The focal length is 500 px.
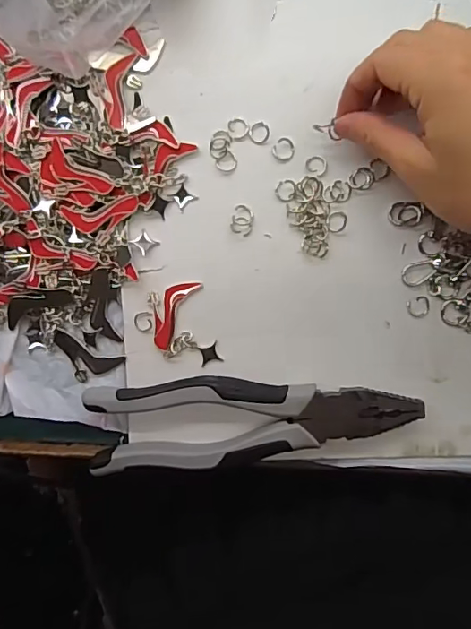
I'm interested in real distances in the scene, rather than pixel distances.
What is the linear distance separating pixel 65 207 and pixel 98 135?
0.157ft

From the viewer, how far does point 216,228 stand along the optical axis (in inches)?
12.08

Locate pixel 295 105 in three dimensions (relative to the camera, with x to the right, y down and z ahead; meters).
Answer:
(0.035, -0.124, 0.299)

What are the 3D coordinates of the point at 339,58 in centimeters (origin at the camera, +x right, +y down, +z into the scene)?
(6.1, -15.0, 29.4)

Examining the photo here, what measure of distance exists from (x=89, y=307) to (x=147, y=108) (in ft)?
0.41

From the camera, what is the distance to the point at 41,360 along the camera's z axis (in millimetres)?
320

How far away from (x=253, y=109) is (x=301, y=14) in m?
0.06

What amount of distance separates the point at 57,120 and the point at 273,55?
0.14 m

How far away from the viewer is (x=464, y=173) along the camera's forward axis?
22.5 cm

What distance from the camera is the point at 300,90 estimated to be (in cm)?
29.9

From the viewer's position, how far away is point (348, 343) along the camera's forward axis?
1.000ft

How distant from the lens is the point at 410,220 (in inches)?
11.71

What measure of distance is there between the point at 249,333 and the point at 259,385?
33 mm

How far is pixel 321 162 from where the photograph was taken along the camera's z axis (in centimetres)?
29.9

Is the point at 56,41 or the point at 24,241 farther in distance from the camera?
the point at 24,241

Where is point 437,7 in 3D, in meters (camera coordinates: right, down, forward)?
(0.116, -0.176, 0.289)

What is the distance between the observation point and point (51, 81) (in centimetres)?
30.7

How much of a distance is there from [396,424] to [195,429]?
0.12 m

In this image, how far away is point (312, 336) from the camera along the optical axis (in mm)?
306
